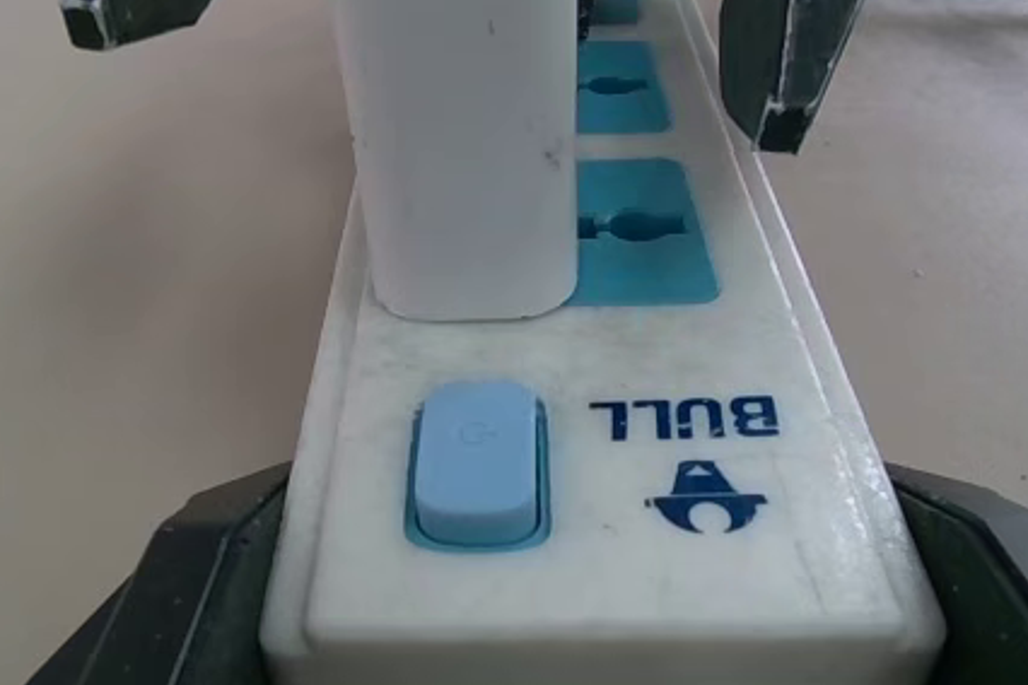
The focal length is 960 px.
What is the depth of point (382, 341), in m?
0.108
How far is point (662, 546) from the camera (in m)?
0.084
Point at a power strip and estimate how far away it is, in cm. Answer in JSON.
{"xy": [676, 543], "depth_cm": 8.4}
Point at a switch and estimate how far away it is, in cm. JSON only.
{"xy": [479, 464], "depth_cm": 8.8}
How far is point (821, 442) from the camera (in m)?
0.093
